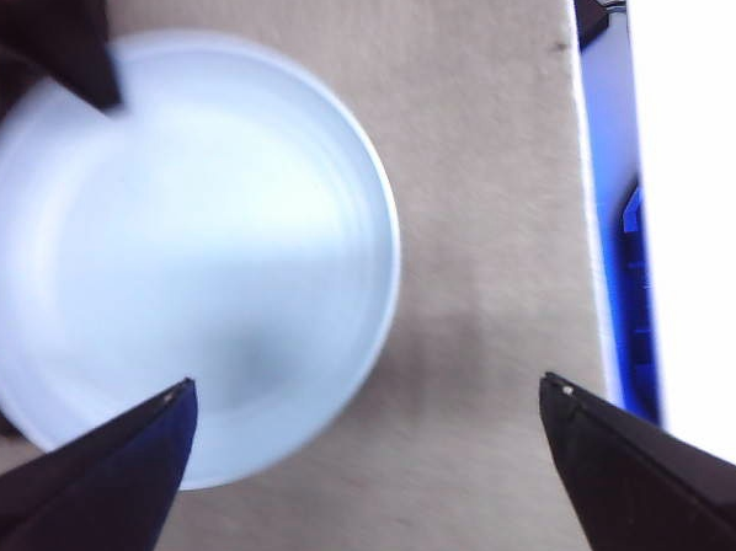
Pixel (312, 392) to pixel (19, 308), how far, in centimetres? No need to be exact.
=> about 14 cm
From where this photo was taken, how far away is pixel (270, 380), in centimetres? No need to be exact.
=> about 26 cm
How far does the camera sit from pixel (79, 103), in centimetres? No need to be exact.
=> about 25 cm
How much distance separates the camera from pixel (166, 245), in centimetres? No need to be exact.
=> about 27 cm
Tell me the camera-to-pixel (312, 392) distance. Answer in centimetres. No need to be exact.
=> about 25 cm
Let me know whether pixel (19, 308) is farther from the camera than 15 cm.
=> yes
